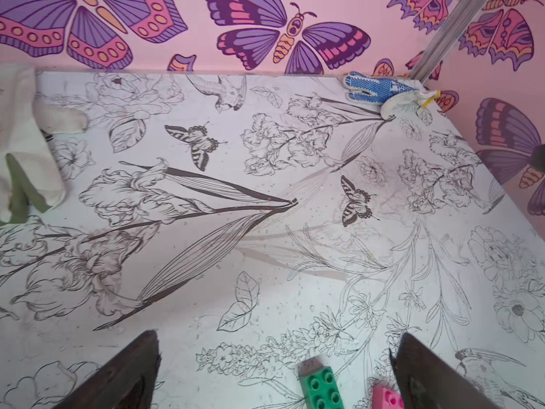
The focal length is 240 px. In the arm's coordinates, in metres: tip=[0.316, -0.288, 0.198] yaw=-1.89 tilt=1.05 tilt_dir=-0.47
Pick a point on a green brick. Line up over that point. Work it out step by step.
Green brick: at (324, 396)
Going straight down, the gripper lands at: (233, 362)
Offset right in the picture: about 0.090 m
Offset up in the picture: about -0.028 m
Picture right, in the arm's axes = (cos(yaw), sin(yaw)) = (cos(-1.89), sin(-1.89)) = (-0.314, -0.949)
Picture up, in the arm's axes = (-sin(yaw), cos(yaw)) = (0.949, -0.314)
Move = offset right * picture right + offset up * picture up = 0.090 * (-0.314, -0.949) + (-0.028) * (0.949, -0.314) = (-0.055, -0.077) m
Goal = tip + move = (0.316, -0.288) + (-0.055, -0.077) = (0.261, -0.365) m
Distance to move = sqrt((-0.055)^2 + (-0.077)^2) = 0.095 m
Already lined up (within 0.02 m)? 0.095 >= 0.02, so no
